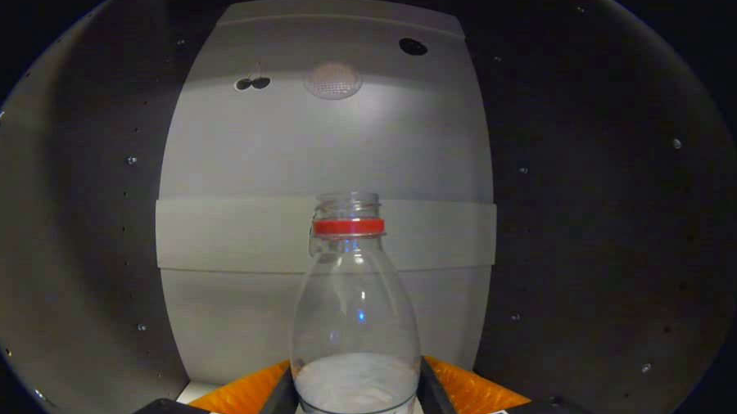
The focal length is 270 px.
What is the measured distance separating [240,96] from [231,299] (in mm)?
223

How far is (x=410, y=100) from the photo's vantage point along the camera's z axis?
25.4cm

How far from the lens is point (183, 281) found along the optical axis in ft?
0.63

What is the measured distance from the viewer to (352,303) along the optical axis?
0.10m

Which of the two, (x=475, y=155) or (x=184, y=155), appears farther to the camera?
(x=475, y=155)

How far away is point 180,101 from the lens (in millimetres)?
203

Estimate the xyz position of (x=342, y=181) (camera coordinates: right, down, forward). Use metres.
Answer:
(-0.023, -0.026, 0.232)

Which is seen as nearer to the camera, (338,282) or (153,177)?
(338,282)

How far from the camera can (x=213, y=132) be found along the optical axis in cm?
21.0

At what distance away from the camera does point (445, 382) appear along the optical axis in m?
0.10

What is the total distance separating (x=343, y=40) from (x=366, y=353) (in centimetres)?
32.9

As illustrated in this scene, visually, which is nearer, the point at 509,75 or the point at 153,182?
the point at 153,182

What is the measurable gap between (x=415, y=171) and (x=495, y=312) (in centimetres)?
19.9

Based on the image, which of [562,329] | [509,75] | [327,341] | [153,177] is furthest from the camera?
[509,75]

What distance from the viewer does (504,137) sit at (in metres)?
0.26

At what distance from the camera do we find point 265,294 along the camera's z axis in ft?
0.68

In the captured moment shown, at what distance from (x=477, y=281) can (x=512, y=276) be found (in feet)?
0.13

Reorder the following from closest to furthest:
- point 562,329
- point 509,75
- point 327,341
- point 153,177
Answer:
point 327,341 < point 562,329 < point 153,177 < point 509,75

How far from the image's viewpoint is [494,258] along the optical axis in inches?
10.14

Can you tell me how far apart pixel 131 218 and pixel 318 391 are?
20.0cm

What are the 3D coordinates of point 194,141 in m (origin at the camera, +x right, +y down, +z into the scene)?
(-0.164, -0.078, 0.205)

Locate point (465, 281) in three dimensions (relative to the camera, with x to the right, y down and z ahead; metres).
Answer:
(0.102, 0.085, 0.249)

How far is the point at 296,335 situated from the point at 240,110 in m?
0.23
